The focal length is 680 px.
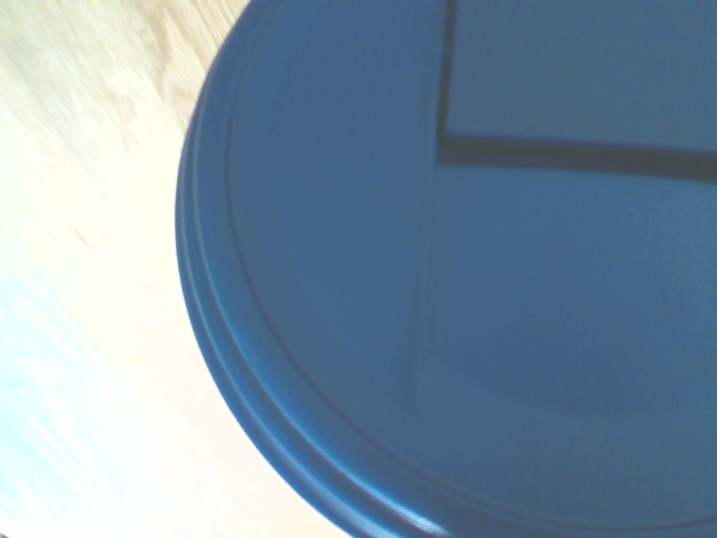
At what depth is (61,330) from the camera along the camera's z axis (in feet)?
1.295

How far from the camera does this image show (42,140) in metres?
0.320

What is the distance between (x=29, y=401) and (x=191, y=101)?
227mm

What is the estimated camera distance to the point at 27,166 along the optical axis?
0.326 metres

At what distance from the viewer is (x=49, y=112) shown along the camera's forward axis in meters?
0.312

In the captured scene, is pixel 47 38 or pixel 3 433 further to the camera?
pixel 3 433

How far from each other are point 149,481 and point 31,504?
0.266ft

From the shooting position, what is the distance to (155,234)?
374 mm

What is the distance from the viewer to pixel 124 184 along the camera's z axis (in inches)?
13.72

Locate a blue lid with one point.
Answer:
(471, 293)

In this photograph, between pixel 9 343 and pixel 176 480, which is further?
pixel 176 480

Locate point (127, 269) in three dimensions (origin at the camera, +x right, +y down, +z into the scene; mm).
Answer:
(-131, 4, 384)

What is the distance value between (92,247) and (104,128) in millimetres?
74

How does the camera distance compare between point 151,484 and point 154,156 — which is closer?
point 154,156

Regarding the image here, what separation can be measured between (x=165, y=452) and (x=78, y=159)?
0.246m

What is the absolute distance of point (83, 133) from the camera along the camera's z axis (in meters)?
0.324

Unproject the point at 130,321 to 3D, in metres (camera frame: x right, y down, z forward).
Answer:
(-0.137, 0.035, 0.407)

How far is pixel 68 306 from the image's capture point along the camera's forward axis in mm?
385
